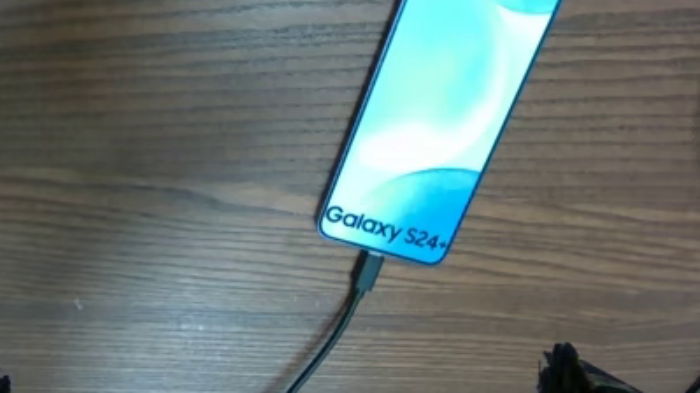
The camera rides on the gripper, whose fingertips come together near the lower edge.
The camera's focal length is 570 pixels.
Would a 42 centimeters advance of the TCP along its approach vector fall short of the phone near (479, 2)? Answer: No
From the wrist camera view, is the phone on the gripper's left side? Answer: No
